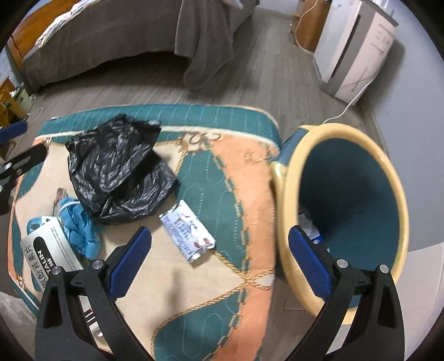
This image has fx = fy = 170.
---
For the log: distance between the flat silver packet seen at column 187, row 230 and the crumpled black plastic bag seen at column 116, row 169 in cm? 9.8 centimetres
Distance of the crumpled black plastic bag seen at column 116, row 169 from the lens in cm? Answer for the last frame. 15.7 centimetres
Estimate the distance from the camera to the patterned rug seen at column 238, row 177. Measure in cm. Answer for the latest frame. 18.2 centimetres
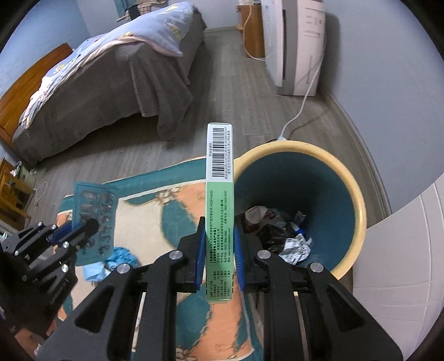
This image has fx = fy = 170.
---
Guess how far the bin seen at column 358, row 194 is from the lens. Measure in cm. 22.4 centimetres
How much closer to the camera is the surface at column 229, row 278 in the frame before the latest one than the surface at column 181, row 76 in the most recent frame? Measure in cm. 59.7 centimetres
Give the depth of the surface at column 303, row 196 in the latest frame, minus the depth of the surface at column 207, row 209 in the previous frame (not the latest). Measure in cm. 21.2 centimetres
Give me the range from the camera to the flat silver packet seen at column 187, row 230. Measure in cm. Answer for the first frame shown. 15.0 centimetres
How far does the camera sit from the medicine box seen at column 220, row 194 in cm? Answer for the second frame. 10.7 centimetres
